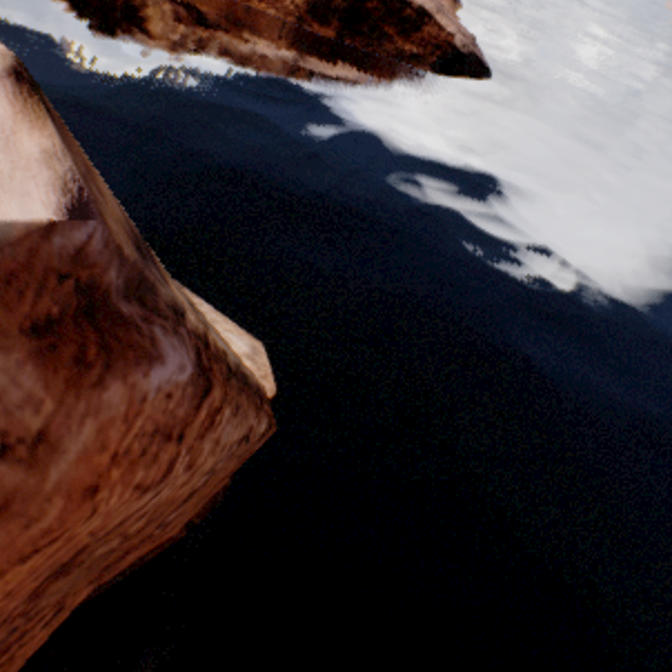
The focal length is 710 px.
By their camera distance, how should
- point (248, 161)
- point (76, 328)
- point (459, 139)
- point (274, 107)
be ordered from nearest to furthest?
point (76, 328) < point (248, 161) < point (274, 107) < point (459, 139)

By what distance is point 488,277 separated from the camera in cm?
2103

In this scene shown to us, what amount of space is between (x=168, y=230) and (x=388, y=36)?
71.0 ft

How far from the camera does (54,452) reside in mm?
4883

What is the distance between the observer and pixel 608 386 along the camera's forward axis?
18907 millimetres

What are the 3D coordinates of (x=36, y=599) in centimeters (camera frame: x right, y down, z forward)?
(-222, 190, 611)

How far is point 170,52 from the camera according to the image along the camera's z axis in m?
25.7

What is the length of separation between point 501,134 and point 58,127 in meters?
28.8

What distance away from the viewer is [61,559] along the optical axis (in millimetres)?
5735

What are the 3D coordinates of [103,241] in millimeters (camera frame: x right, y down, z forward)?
(-1554, -667, 4910)

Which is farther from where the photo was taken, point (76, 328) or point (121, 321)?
point (121, 321)

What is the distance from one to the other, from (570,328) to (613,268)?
5.34m

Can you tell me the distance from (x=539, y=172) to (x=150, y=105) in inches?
636

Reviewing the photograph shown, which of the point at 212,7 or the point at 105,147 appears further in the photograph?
the point at 212,7

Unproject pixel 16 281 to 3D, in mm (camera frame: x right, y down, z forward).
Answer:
(-1873, -358, 4401)

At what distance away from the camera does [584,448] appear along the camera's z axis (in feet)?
54.9

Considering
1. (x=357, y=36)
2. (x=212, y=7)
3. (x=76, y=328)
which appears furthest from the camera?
(x=357, y=36)

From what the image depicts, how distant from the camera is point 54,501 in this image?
4976 mm

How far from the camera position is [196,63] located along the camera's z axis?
2577 centimetres

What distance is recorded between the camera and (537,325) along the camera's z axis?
19.9m

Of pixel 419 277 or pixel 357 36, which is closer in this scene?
pixel 419 277

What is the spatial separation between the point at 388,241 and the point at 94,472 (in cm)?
1618

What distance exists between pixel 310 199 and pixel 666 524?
40.6ft
